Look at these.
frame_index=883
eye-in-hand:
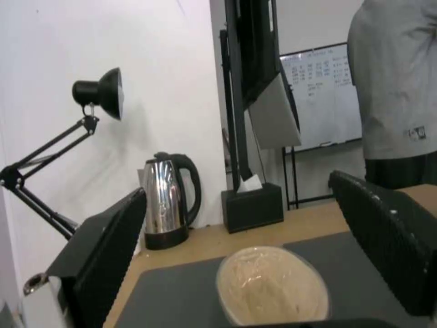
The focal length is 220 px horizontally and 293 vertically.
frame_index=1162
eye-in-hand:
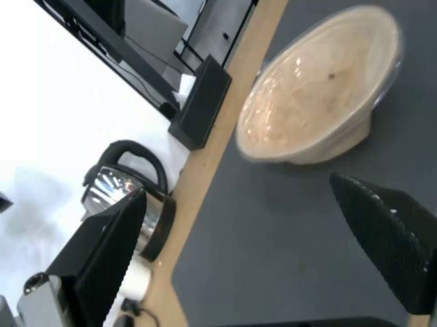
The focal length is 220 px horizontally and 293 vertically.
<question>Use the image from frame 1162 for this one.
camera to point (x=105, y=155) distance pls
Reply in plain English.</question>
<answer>Point (x=105, y=155) is at a depth of 58.2 cm.</answer>
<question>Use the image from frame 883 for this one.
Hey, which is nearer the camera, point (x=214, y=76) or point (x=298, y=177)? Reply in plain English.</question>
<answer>Of point (x=214, y=76) and point (x=298, y=177), the one in front from the camera's view is point (x=214, y=76).</answer>
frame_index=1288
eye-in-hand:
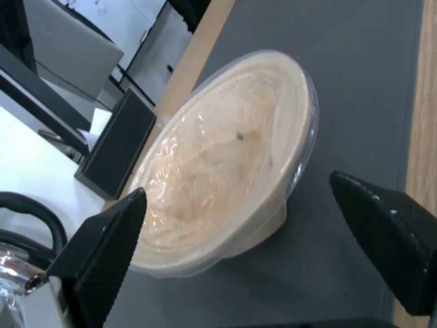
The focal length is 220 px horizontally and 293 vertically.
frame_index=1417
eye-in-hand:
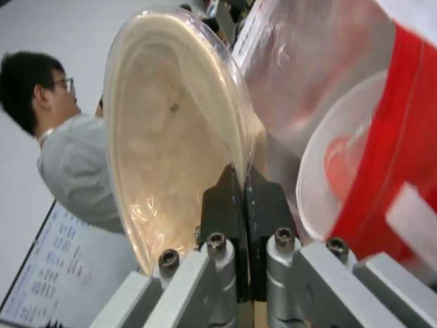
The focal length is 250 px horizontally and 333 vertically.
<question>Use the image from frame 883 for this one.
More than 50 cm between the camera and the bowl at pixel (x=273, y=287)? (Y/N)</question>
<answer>N</answer>
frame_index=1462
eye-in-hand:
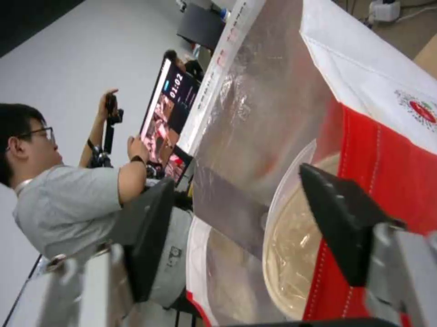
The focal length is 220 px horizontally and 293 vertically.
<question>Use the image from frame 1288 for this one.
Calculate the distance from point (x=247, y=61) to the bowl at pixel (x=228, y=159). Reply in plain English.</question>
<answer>The segment joining point (x=247, y=61) and the bowl at pixel (x=228, y=159) has a length of 6.3 cm.</answer>
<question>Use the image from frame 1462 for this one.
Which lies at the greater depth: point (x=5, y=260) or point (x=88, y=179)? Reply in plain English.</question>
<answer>Seen from the camera, of point (x=5, y=260) and point (x=88, y=179) the further one is point (x=5, y=260).</answer>
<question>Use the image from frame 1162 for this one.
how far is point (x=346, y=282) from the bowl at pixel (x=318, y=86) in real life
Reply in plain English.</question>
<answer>A straight line from the bowl at pixel (x=318, y=86) to point (x=346, y=282) would be 17.7 cm long.</answer>
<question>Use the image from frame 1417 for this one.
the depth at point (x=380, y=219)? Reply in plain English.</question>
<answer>Measured from the camera, point (x=380, y=219) is 17.7 cm away.</answer>
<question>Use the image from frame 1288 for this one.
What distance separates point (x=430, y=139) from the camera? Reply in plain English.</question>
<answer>The distance from the camera to point (x=430, y=139) is 12.6 cm.</answer>
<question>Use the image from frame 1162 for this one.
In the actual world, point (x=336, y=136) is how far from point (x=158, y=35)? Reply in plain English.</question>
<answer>The vector from point (x=336, y=136) to point (x=158, y=35) has a length of 174.2 cm.</answer>
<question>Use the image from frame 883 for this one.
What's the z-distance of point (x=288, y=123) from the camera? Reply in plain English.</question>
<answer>Point (x=288, y=123) is at a depth of 179.1 cm.</answer>
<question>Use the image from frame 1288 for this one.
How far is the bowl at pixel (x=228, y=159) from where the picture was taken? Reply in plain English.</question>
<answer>Relative to the camera, the bowl at pixel (x=228, y=159) sits at a depth of 19.5 cm.</answer>
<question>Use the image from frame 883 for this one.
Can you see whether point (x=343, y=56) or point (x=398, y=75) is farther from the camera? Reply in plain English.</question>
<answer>Comparing point (x=398, y=75) and point (x=343, y=56), the more distant object is point (x=343, y=56).</answer>
